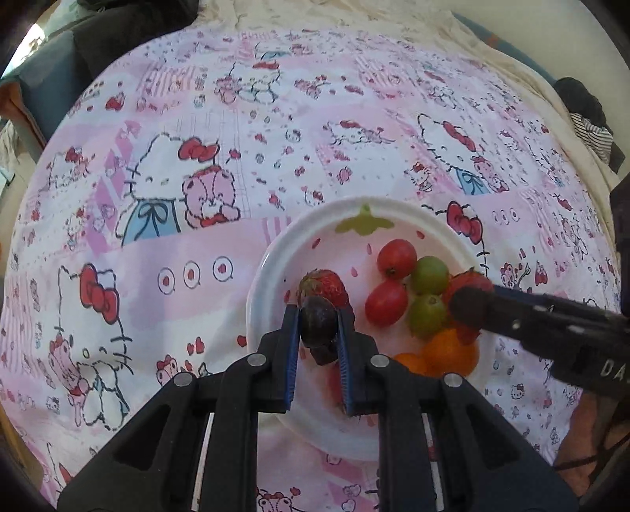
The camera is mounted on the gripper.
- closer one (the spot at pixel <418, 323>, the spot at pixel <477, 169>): spot at pixel <418, 323>
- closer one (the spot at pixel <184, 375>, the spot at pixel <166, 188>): spot at pixel <184, 375>
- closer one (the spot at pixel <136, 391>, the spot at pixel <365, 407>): spot at pixel <365, 407>
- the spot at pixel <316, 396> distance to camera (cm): 14.0
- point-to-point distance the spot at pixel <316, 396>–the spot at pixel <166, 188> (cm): 19.2
